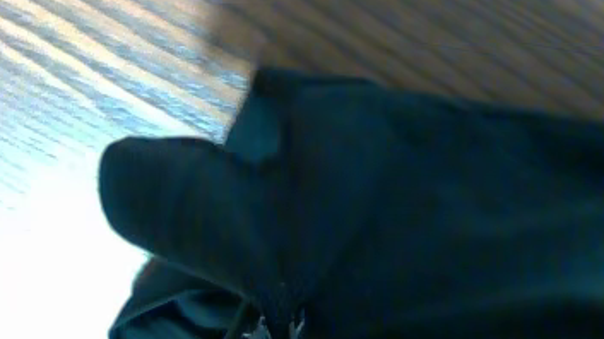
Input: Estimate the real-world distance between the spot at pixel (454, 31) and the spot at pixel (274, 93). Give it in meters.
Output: 0.072
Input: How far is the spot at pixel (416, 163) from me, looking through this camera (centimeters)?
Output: 20.4
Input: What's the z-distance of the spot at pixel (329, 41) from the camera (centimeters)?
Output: 20.4
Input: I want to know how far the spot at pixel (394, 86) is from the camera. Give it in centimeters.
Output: 21.0
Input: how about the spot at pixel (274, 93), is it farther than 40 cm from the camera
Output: No
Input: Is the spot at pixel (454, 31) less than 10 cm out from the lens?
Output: No
